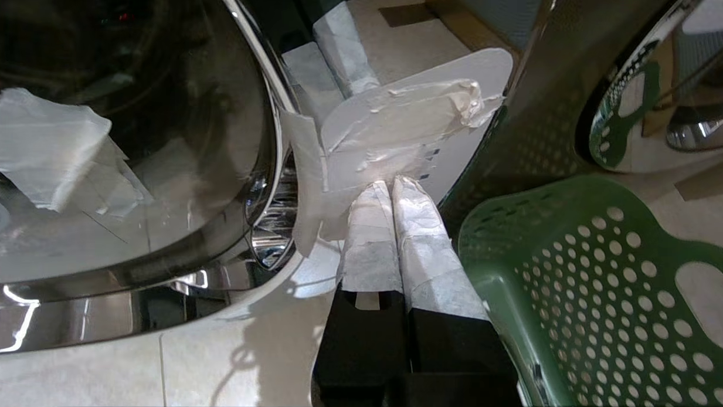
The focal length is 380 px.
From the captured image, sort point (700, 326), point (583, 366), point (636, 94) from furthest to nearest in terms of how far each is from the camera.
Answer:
point (583, 366) → point (700, 326) → point (636, 94)

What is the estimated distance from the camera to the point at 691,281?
17.01 inches

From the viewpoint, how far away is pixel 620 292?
20.20 inches

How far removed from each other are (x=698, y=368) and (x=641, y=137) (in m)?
0.28

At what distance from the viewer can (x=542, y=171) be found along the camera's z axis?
420 mm

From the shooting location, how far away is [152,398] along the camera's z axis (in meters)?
0.59

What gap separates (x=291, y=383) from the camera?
2.019 feet

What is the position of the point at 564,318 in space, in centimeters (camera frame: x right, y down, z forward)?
(32.8, 18.4, 61.5)

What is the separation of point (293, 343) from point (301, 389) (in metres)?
0.07

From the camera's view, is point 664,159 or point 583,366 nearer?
point 664,159

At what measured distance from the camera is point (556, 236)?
589mm

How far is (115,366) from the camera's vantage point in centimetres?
60.0

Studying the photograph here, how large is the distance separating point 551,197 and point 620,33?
0.28m

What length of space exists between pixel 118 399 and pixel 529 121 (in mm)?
683

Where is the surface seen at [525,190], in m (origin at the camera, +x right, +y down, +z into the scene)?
(0.199, -0.015, 0.464)

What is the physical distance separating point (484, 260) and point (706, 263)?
12.17 inches

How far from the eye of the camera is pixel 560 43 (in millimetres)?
241

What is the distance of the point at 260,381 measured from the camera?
61.2 cm

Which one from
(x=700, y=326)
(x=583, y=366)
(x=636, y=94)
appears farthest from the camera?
(x=583, y=366)

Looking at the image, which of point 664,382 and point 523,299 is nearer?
point 664,382

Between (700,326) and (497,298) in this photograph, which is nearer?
(700,326)

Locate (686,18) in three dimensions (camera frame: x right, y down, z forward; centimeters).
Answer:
(20.2, -11.5, 24.0)

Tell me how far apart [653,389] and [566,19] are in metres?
0.51
